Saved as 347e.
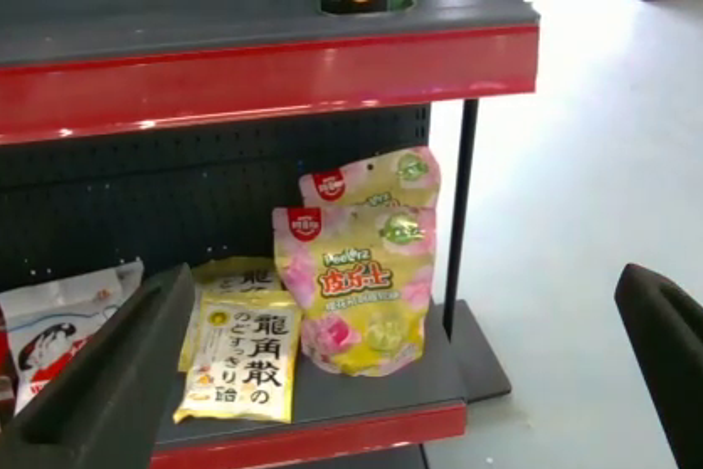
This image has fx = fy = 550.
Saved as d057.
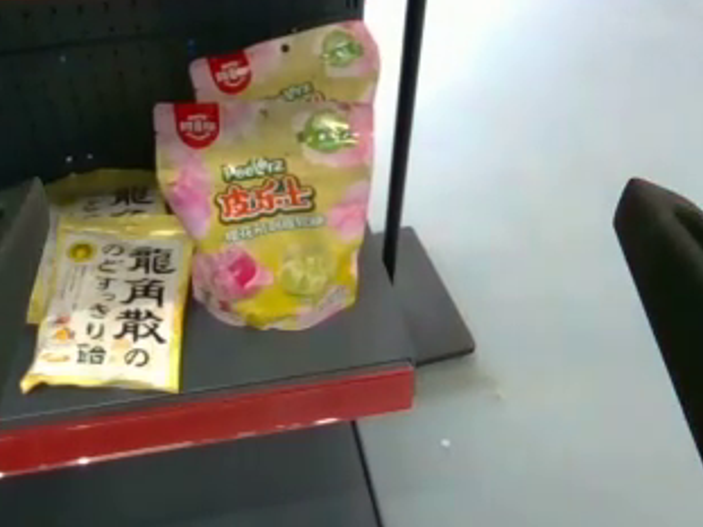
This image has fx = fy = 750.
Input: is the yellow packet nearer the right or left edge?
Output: left
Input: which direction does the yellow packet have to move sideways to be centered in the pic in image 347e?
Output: right
